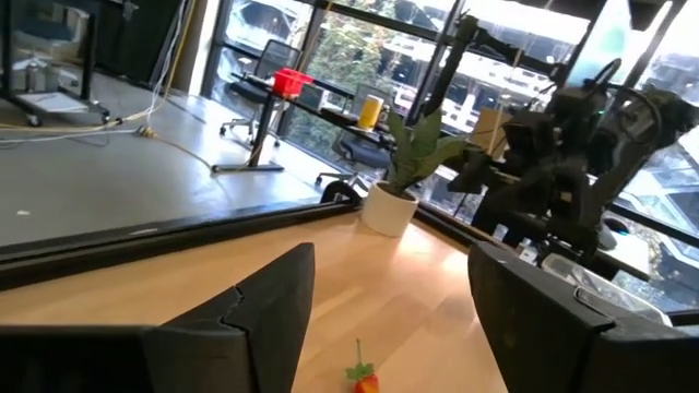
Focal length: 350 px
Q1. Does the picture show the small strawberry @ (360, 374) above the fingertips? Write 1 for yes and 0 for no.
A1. 0

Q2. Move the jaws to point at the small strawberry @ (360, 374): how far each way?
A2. Left: 0.3 cm, then down: 20.4 cm

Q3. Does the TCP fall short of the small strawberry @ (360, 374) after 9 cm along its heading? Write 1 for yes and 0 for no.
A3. 1

